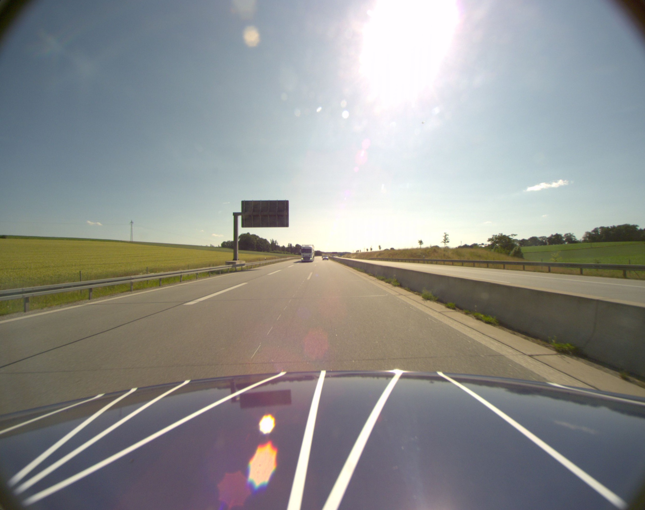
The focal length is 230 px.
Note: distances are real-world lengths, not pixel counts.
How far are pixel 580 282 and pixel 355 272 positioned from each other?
13477 mm

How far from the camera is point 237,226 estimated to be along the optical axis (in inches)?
1293

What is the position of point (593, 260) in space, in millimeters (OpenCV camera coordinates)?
(53465, 562, 44842)

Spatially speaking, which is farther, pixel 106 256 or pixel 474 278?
pixel 106 256

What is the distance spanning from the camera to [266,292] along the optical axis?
33.9ft

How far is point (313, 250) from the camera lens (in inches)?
2041

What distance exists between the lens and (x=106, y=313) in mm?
7305

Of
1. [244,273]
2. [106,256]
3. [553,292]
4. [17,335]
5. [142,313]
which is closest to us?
[17,335]

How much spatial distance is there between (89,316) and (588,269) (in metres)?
24.4

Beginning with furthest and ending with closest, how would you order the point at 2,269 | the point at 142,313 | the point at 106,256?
the point at 106,256 > the point at 2,269 > the point at 142,313

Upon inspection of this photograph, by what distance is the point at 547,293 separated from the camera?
9262 mm

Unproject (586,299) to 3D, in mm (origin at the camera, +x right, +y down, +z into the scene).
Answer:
(9292, 1491, 8011)

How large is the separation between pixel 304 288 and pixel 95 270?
3180 cm

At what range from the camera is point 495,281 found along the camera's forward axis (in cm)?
1316

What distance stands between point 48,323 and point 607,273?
27.2 meters

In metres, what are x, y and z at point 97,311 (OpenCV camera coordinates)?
(-7.56, 1.81, 7.57)

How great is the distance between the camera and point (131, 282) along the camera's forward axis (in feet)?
36.8

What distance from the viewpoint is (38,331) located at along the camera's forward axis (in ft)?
18.3

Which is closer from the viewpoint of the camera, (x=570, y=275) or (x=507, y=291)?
(x=507, y=291)

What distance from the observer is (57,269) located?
88.3 ft

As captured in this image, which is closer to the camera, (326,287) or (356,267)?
(326,287)

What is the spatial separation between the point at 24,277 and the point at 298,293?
28.3 metres

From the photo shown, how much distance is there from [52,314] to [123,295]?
15.6 ft
